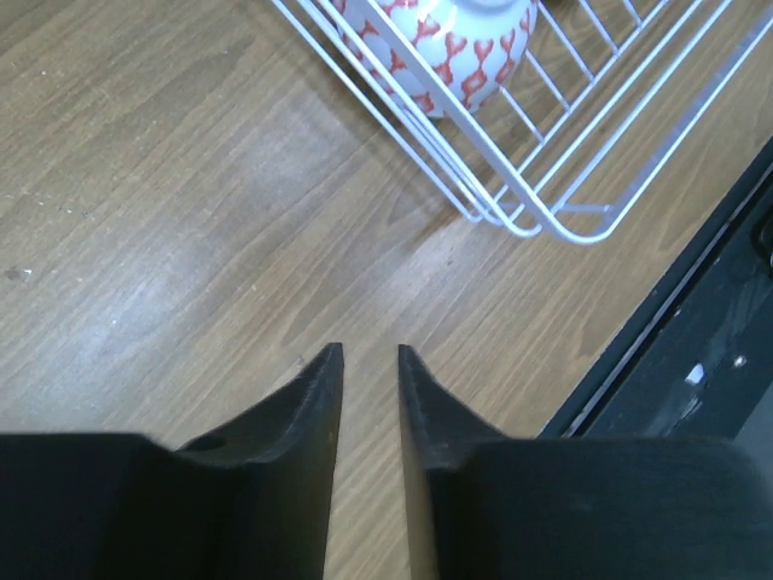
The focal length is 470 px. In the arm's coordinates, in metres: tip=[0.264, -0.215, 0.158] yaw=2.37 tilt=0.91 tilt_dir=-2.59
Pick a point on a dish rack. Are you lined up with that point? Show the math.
Dish rack: at (522, 186)
Going straight down, the gripper lands at: (307, 326)
Gap right in the image ≈ 0.074 m
Gap up in the image ≈ 0.063 m
Image right, in the arm's axes = (cos(yaw), sin(yaw)) = (cos(2.37), sin(2.37)) = (-0.717, 0.697)
Image up, in the arm's axes = (-sin(yaw), cos(yaw)) = (-0.697, -0.717)
Move = gap right × image right + gap up × image up = 0.074 × (-0.717, 0.697) + 0.063 × (-0.697, -0.717) = (-0.097, 0.006) m
New position = tip + move = (0.264, -0.215) + (-0.097, 0.006) = (0.167, -0.209) m
Distance to move = √((-0.097)² + 0.006²) = 0.097 m
Lined up (within 0.02 m)? 0.097 ≥ 0.02, so no
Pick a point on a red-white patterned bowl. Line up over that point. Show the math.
Red-white patterned bowl: at (474, 41)
Going straight down, the gripper lands at: (307, 326)
Gap right in the image ≈ 0.070 m
Gap up in the image ≈ 0.140 m
Image right, in the arm's axes = (cos(yaw), sin(yaw)) = (cos(2.37), sin(2.37)) = (-0.717, 0.697)
Image up, in the arm's axes = (-sin(yaw), cos(yaw)) = (-0.697, -0.717)
Move = gap right × image right + gap up × image up = 0.070 × (-0.717, 0.697) + 0.140 × (-0.697, -0.717) = (-0.148, -0.052) m
New position = tip + move = (0.264, -0.215) + (-0.148, -0.052) = (0.116, -0.267) m
Distance to move = √((-0.148)² + (-0.052)²) = 0.157 m
Already lined up (within 0.02 m)? 0.157 ≥ 0.02, so no
